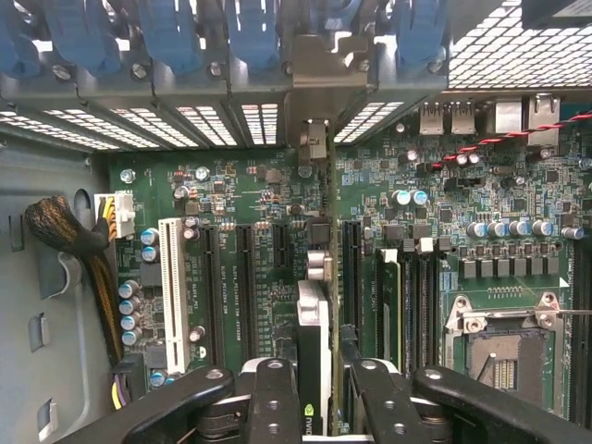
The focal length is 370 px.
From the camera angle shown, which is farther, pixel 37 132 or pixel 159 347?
pixel 159 347

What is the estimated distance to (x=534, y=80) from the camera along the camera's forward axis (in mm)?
167

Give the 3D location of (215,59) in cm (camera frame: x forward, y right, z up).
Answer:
(9.7, -2.1, 4.5)

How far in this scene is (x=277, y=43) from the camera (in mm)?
92

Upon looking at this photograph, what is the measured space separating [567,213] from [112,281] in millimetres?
272

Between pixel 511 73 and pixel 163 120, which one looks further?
pixel 511 73

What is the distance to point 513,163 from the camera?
0.217 metres

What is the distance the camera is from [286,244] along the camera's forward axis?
0.209 metres

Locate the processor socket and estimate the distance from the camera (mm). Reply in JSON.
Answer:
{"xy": [499, 347], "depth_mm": 222}

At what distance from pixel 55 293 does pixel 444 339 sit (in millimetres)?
211

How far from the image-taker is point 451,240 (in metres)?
0.217

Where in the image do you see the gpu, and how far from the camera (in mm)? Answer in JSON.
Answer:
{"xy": [314, 334], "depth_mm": 134}

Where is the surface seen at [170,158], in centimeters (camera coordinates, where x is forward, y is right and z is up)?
(20.6, -7.0, 3.9)

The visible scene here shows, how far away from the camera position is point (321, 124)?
13.7 centimetres

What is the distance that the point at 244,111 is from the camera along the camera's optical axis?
0.396 feet

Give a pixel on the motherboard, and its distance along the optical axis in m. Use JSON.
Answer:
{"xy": [260, 194], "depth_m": 0.210}

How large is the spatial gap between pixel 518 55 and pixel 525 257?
130 mm

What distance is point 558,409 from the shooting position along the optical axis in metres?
0.229

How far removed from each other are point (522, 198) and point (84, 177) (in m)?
0.250

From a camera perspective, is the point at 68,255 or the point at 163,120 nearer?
the point at 163,120
